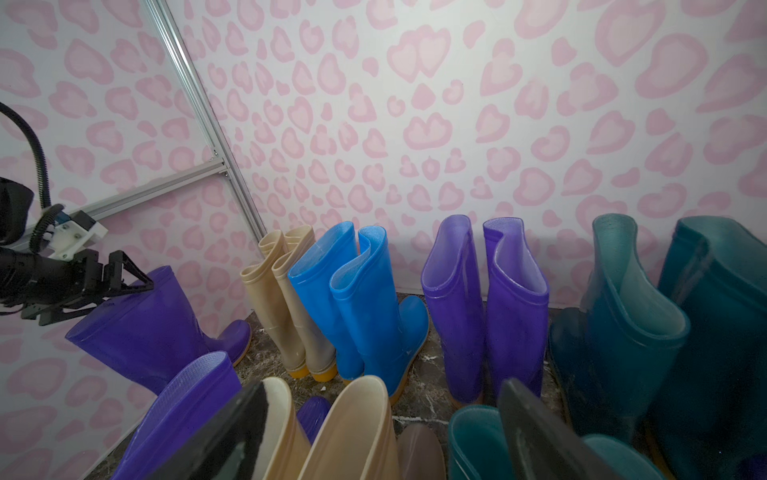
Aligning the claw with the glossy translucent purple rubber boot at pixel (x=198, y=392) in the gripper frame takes 7.3 inches to the left and 6.3 inches down.
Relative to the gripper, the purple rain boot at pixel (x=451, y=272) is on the right.
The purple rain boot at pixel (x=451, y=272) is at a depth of 12.3 inches.
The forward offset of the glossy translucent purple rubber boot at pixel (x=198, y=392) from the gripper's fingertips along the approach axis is 4.5 inches.
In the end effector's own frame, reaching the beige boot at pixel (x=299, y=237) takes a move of 6.2 inches to the left, 5.3 inches down and 15.6 inches forward.
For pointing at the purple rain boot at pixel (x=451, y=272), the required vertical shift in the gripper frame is down.
